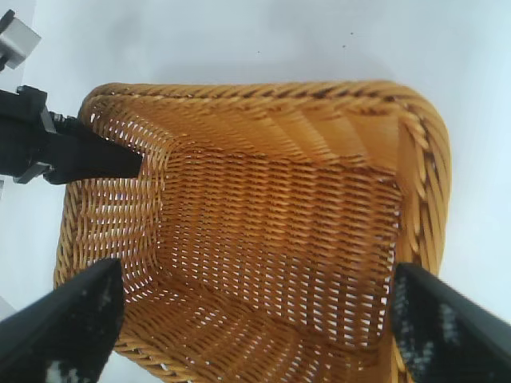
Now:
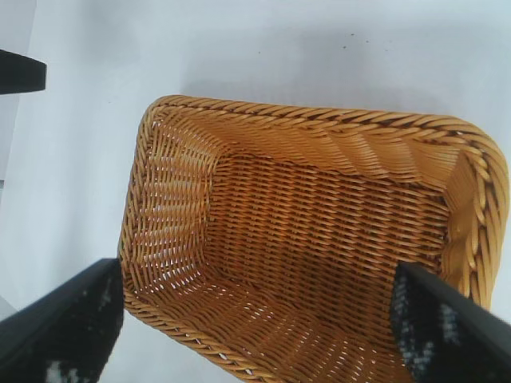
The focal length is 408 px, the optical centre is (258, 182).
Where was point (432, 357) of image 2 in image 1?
on the gripper
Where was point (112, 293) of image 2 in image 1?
on the gripper
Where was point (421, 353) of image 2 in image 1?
on the gripper
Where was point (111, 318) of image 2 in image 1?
on the gripper
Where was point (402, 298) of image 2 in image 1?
on the gripper
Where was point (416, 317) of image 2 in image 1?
on the gripper
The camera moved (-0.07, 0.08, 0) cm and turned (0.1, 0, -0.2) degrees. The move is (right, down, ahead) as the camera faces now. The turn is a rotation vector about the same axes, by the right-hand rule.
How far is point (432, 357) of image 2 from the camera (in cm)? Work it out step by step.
Same point in image 1: it moves with the camera, so can't triangulate
Estimated depth: about 9.8 cm
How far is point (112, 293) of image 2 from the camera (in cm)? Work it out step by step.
Same point in image 1: it moves with the camera, so can't triangulate
Estimated depth: about 11.1 cm
